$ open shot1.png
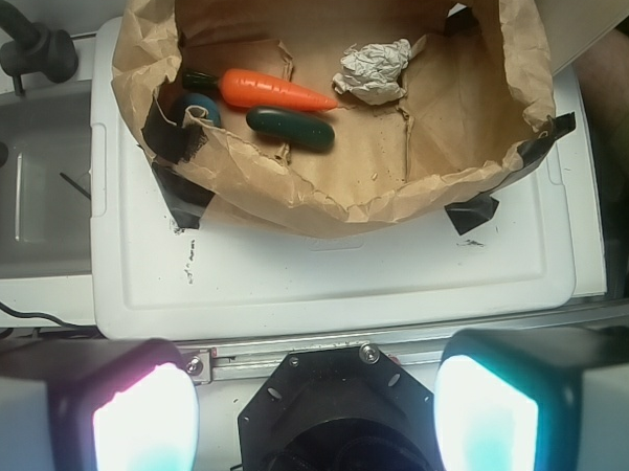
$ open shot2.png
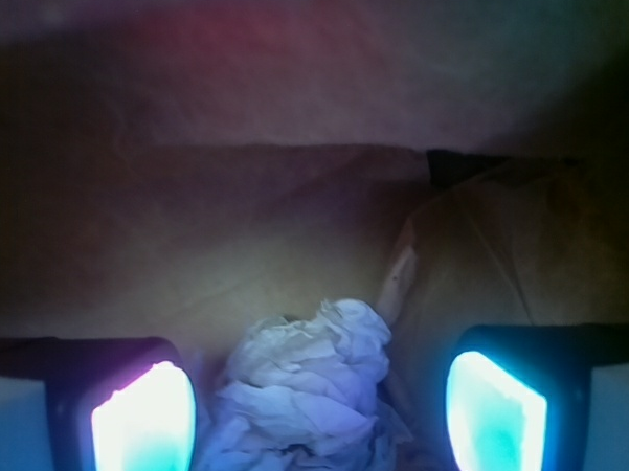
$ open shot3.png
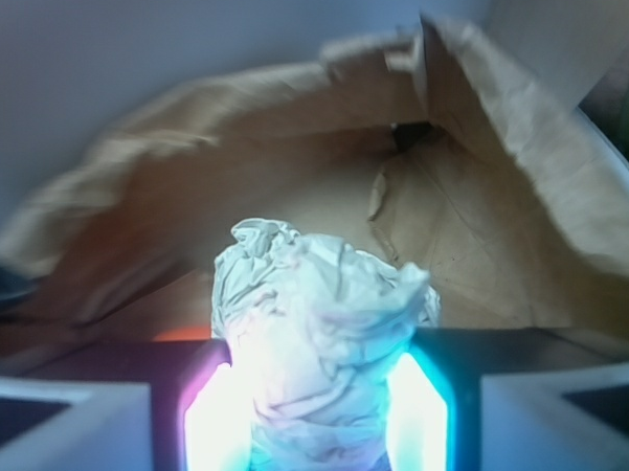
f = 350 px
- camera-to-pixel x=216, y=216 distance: 22.1 cm
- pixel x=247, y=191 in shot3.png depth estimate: 22.0 cm
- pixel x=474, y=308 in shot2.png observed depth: 10.8 cm
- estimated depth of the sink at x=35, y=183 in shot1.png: 31.2 cm
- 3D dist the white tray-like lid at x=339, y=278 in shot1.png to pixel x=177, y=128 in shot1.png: 17.5 cm
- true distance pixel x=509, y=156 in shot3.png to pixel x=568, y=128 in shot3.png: 2.2 cm
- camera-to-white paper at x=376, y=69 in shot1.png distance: 27.2 cm
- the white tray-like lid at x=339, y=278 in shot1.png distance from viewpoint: 28.9 cm
